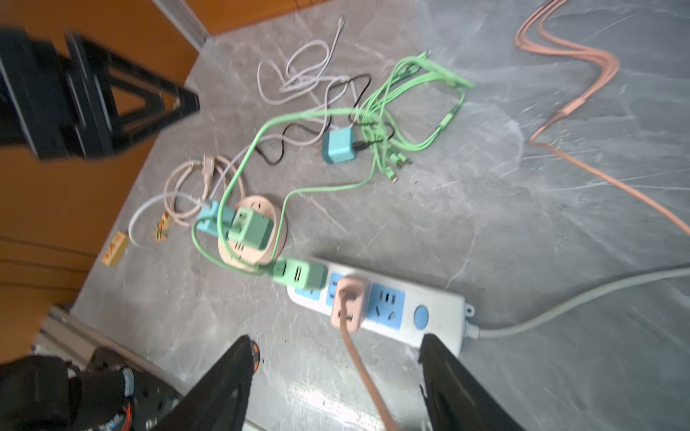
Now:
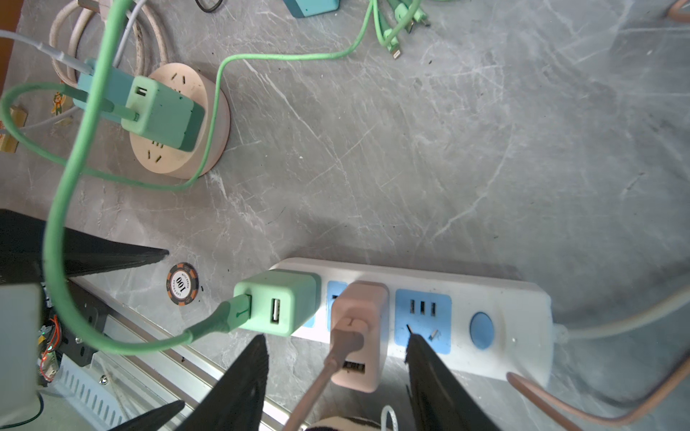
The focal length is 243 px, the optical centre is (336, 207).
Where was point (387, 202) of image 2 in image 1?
[403, 272]
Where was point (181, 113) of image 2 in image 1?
[262, 226]
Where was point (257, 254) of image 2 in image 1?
[309, 325]
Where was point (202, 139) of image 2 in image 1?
[271, 241]
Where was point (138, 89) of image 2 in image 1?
[241, 214]
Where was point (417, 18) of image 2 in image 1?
[403, 160]
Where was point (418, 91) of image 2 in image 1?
[411, 199]
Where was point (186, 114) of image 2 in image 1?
[264, 226]
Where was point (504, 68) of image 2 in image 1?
[461, 182]
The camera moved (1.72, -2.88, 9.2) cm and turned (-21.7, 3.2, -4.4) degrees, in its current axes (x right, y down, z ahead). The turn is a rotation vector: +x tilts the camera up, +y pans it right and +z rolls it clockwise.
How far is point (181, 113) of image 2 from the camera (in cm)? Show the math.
Same point in image 1: (262, 226)
Lens distortion: small
Corrected for the turn = (262, 226) rotated by (21.7, -3.2, 4.4) degrees = (245, 124)
Parallax in x = 245 - 181 = 64 px
Pixels from centre = 245 - 336 = -91 px
Depth = (focal length × move right - pixels from centre × move ahead) / parallax = (243 × 1.72 - (-91) × 9.2) / 64 = (417.96 - (-837.2)) / 64 = 1255.16 / 64 = 19.6 cm
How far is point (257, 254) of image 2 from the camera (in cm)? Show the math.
Same point in image 1: (309, 325)
Lens distortion: small, but non-square pixels can throw off triangulation
Depth by eye ≈ 22.6 cm
